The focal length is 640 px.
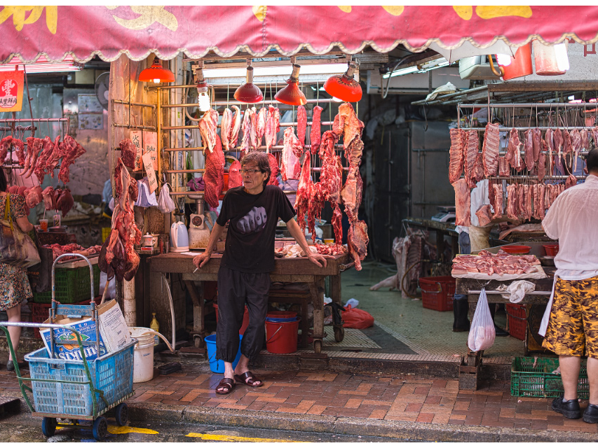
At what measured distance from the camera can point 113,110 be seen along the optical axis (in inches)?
270

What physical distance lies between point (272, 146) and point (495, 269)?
2907 mm

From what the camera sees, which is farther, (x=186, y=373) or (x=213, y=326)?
(x=213, y=326)

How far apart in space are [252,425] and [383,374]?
1722mm

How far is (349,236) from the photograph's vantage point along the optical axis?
280 inches

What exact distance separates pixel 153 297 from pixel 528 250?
14.2ft

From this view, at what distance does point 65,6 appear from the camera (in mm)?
4963

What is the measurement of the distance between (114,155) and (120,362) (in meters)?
2.48

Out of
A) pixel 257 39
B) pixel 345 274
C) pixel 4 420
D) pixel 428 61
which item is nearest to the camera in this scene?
pixel 257 39

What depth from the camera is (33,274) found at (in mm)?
7678

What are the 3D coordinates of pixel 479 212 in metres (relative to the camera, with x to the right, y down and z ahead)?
(2.08, -0.13, 7.34)

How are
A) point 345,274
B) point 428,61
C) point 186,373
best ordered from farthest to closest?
point 345,274
point 428,61
point 186,373

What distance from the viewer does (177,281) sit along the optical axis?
25.7 feet

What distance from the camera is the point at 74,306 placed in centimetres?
551

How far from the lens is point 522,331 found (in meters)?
7.65

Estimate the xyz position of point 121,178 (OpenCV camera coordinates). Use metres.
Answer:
(-1.87, -0.49, 6.77)

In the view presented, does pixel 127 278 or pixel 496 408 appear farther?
pixel 127 278

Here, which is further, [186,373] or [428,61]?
[428,61]

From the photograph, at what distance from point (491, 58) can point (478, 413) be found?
366 cm

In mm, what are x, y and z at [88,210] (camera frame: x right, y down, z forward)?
(-4110, -267, 12525)

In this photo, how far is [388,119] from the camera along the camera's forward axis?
46.0 feet

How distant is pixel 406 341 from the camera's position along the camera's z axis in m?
7.89

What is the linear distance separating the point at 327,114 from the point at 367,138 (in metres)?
1.69
